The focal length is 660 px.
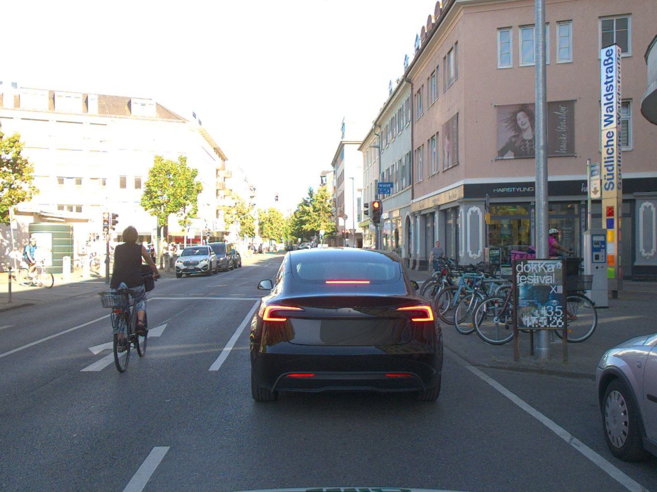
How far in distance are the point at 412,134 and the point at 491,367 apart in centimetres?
3228

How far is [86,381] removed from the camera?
293 inches

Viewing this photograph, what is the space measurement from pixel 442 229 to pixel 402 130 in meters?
13.1

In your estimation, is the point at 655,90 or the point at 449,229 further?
the point at 449,229

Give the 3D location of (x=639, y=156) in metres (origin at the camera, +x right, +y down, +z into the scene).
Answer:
(11.87, -3.28, 25.40)

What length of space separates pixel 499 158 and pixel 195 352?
20.3 meters

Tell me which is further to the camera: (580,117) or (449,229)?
(449,229)

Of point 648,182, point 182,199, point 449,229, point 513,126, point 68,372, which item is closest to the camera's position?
point 68,372

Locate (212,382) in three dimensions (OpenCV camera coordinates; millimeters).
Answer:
(-1302, 1455, 7399)

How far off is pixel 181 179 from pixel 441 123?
19.7 m

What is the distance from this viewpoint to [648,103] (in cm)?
1118

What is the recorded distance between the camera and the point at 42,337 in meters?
11.4

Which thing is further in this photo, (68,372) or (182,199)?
(182,199)

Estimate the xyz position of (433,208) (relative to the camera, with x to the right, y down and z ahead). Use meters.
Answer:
(5.32, -1.84, 33.52)

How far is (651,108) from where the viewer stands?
38.3 feet

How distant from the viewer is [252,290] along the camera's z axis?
861 inches

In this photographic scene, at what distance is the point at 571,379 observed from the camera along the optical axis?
7.59m

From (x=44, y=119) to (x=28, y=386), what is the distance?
77.5 metres

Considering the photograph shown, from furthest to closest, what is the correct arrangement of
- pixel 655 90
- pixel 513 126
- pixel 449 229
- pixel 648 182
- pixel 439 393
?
1. pixel 449 229
2. pixel 513 126
3. pixel 648 182
4. pixel 655 90
5. pixel 439 393

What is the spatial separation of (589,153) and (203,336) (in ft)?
65.3

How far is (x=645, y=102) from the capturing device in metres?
11.0

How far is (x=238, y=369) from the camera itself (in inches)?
318

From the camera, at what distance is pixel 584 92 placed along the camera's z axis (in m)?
26.0
